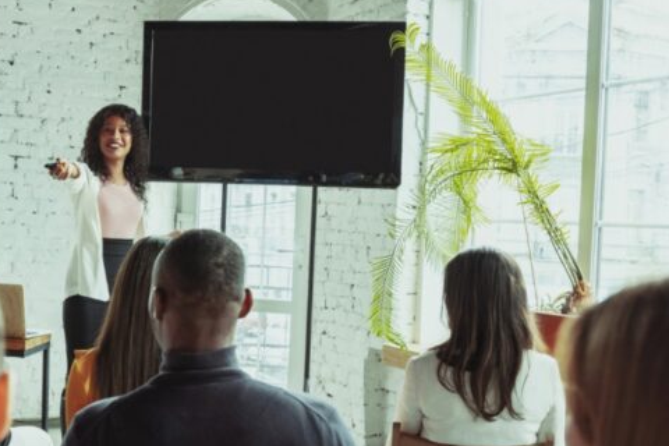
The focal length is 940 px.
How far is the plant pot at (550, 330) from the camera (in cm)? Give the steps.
Endpoints: (553, 312), (553, 354)
Actual size: about 16.1 cm
Size in pixels = 354 - 312 = 42 px
Depth = focal length * actual size / size in pixels = 940 * 16.1 / 42 = 360.3 cm
